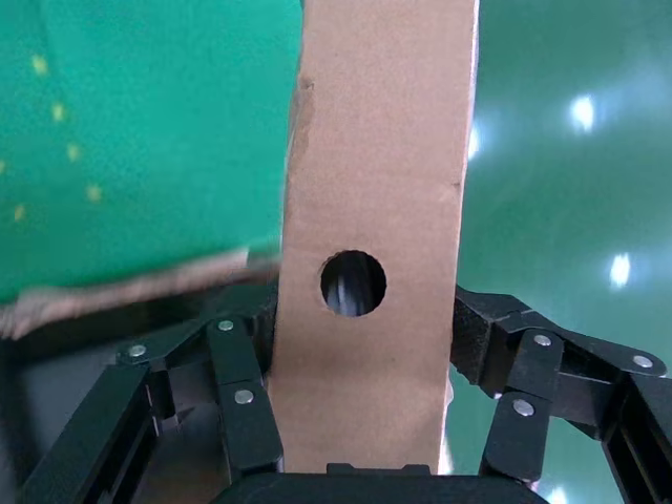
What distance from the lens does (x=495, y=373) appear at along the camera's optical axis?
122 millimetres

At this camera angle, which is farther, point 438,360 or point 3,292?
point 3,292

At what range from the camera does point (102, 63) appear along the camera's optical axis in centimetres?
53.2

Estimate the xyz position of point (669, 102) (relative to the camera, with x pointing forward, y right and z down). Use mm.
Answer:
(711, 514, -231)

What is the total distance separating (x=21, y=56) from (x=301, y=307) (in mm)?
556

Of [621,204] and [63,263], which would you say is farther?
[621,204]

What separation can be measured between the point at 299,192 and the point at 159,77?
51.7 cm

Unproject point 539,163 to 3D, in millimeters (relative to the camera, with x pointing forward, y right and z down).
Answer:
(719, 317, -138)

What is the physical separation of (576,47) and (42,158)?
76.1 centimetres

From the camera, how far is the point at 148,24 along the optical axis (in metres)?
0.56

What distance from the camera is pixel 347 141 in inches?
5.02

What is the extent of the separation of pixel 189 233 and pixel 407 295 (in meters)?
0.48

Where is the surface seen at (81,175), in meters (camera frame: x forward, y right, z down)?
(0.514, -0.290, -0.086)

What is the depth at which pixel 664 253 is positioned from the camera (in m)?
0.70

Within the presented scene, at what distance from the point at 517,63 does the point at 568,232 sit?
10.83 inches

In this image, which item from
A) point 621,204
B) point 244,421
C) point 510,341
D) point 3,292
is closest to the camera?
point 244,421

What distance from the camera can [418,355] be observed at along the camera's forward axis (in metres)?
0.13

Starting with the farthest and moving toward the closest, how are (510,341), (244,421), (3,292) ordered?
(3,292)
(510,341)
(244,421)

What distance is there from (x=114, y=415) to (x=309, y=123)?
0.283 feet

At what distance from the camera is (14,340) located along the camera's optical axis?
1.450ft

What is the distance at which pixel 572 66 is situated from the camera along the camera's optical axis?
715 millimetres

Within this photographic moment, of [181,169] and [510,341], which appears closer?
[510,341]

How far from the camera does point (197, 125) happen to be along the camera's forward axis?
0.57m
